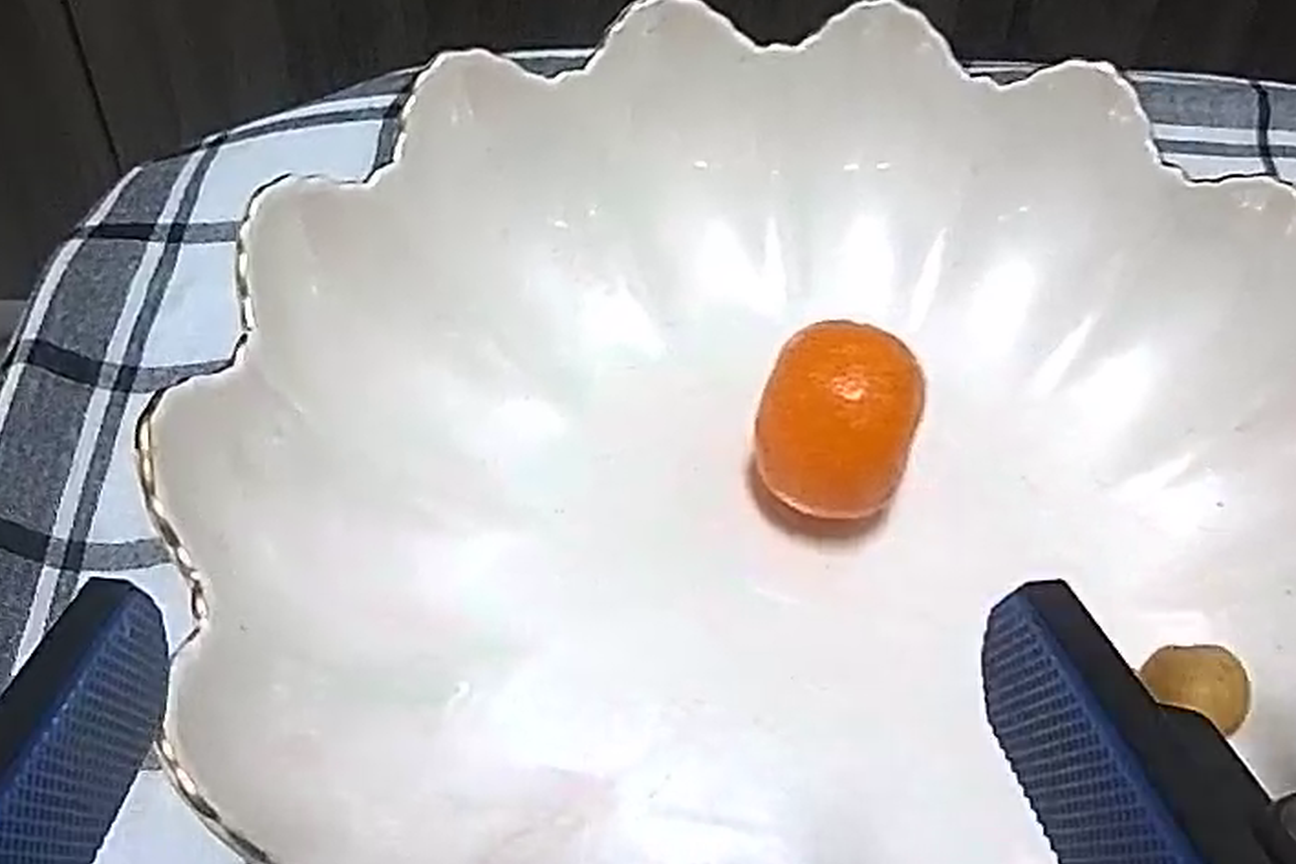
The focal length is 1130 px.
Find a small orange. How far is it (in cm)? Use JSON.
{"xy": [841, 420], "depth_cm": 23.5}
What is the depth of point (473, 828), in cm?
20.0
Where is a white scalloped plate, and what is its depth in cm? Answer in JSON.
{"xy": [517, 800], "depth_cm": 20.9}
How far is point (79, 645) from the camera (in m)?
0.09
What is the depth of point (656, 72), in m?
0.29
